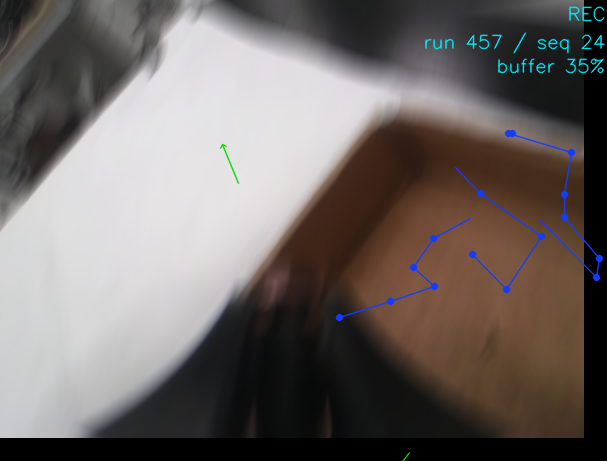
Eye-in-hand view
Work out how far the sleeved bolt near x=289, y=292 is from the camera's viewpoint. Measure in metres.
About 0.108 m
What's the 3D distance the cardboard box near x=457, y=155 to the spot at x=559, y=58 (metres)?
About 0.079 m
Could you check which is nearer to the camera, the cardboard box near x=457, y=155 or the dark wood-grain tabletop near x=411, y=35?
The cardboard box
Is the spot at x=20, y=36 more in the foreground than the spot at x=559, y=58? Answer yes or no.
No
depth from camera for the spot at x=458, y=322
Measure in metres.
About 0.186 m
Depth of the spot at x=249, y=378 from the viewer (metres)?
About 0.102 m
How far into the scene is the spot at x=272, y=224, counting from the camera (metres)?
About 0.282 m
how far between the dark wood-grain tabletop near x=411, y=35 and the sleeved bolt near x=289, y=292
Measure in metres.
About 0.241 m
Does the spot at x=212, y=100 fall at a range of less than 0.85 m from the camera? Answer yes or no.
Yes
